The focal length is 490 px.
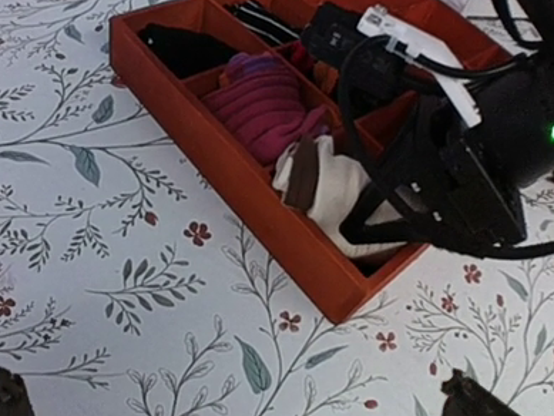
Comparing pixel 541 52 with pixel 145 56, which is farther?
pixel 145 56

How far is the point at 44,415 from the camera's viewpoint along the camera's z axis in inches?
8.54

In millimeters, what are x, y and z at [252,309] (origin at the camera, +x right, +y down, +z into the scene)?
(-14, 60, 283)

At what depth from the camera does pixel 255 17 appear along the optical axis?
0.385m

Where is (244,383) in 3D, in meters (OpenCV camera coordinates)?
(-0.017, 0.097, 0.255)

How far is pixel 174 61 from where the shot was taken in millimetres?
346

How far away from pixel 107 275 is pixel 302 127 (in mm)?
150

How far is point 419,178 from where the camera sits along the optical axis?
239 millimetres

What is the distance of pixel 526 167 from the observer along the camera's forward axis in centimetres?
21.3

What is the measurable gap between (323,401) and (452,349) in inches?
3.78

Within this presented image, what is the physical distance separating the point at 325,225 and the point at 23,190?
195mm

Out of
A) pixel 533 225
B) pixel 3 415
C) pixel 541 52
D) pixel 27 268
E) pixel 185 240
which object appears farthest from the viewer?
pixel 533 225

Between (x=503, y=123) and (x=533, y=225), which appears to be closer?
(x=503, y=123)

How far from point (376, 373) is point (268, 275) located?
0.294ft

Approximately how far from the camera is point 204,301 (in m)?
0.278

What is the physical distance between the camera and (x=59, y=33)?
0.383m

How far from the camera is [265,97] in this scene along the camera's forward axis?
1.016 feet

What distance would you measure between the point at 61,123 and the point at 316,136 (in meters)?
0.185

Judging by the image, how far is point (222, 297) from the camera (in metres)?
0.282

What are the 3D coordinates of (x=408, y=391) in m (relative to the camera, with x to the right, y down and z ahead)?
(0.080, 0.111, 0.274)

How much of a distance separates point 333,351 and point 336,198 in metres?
0.090

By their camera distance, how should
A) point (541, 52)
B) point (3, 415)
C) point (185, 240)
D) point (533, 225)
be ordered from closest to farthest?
1. point (3, 415)
2. point (541, 52)
3. point (185, 240)
4. point (533, 225)
